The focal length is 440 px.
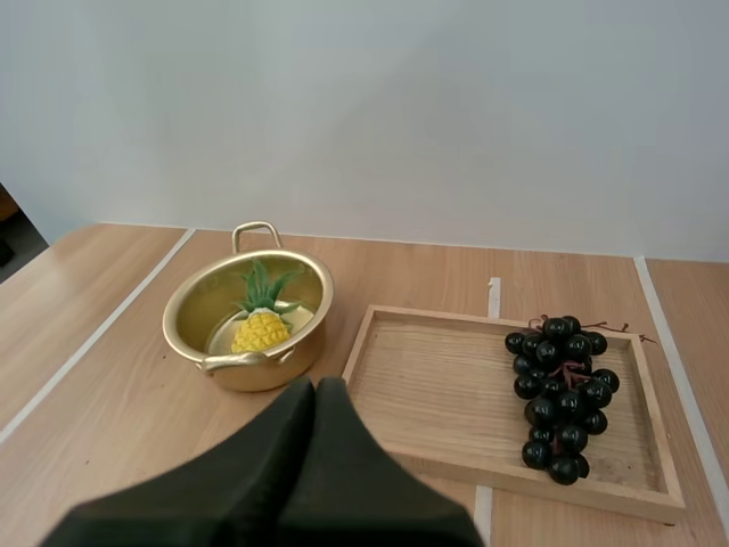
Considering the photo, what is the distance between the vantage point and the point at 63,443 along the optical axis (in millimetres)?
405

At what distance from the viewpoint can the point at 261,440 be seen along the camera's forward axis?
0.255 feet

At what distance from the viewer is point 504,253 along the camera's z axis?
0.559 meters

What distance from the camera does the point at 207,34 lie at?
0.472 meters

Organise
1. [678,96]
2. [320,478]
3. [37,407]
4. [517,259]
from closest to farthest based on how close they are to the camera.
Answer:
[320,478] → [678,96] → [37,407] → [517,259]

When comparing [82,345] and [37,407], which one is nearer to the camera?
[37,407]

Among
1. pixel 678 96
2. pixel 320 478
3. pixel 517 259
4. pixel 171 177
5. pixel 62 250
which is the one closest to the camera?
pixel 320 478

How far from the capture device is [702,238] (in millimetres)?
496

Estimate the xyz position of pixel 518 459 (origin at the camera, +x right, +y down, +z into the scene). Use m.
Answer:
(0.119, 0.143, 0.345)

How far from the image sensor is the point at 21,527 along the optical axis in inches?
13.73

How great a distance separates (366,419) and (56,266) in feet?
1.757

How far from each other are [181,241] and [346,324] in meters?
0.320

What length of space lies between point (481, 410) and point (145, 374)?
1.123ft

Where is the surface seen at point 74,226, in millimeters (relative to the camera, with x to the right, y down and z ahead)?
(-496, -88, 740)

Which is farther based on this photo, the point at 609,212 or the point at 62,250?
the point at 62,250

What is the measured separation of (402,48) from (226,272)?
298 mm

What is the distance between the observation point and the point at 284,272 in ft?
1.606

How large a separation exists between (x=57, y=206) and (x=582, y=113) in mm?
777

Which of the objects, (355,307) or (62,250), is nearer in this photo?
(355,307)

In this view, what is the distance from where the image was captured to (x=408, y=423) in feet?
1.244

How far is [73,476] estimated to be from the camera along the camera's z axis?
37.7cm

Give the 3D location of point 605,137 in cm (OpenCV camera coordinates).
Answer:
(24.4, -14.4, 44.8)

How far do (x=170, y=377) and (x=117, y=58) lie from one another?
37.8 cm
